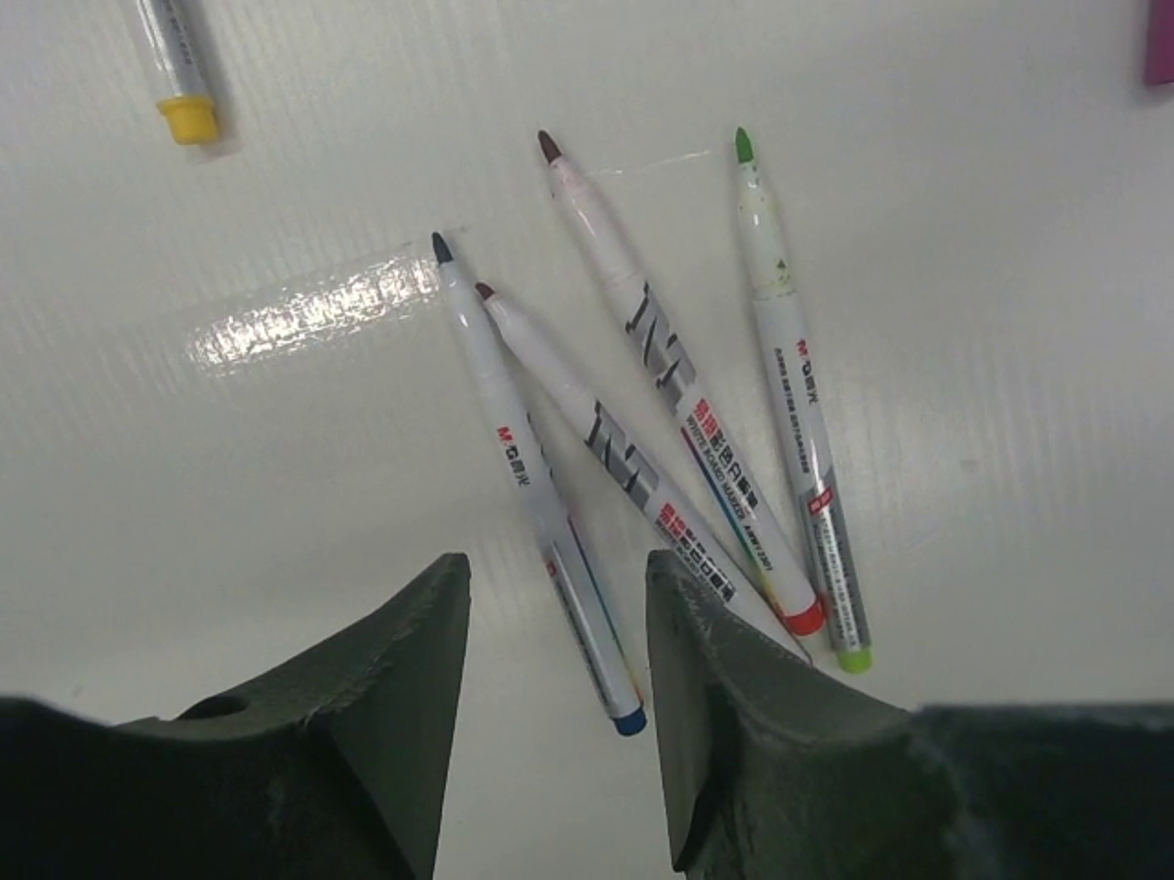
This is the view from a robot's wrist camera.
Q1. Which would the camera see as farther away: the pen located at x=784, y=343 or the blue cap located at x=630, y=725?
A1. blue cap

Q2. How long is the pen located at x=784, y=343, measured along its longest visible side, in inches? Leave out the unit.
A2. 5.3

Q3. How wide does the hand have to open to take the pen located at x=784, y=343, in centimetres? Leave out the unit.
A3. 1.0

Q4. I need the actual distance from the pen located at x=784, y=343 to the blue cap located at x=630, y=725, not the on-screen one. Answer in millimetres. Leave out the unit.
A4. 107

